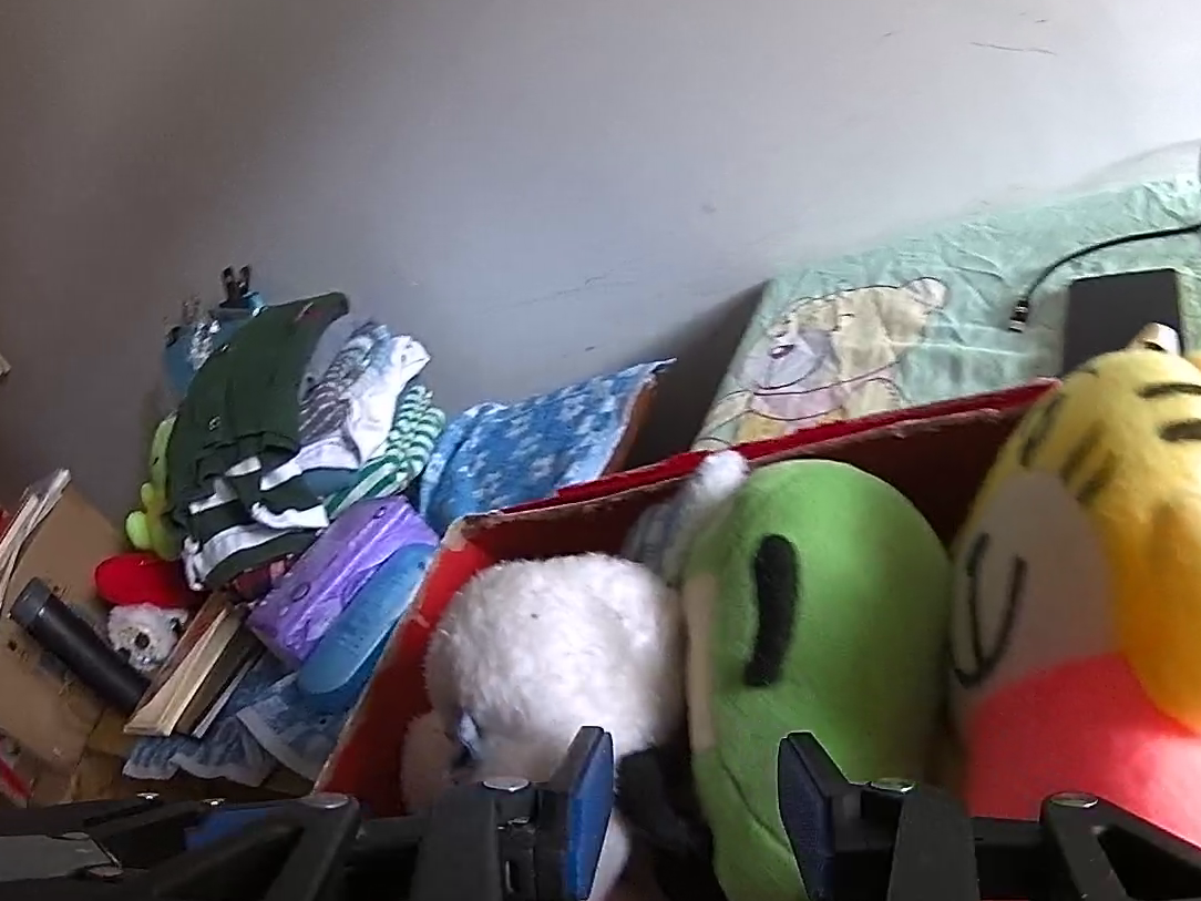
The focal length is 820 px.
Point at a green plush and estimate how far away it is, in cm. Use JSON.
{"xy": [799, 626], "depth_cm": 19.0}
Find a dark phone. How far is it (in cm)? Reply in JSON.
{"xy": [1107, 306], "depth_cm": 43.4}
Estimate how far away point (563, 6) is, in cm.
56.2
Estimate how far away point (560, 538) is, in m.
0.324
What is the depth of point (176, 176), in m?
0.787
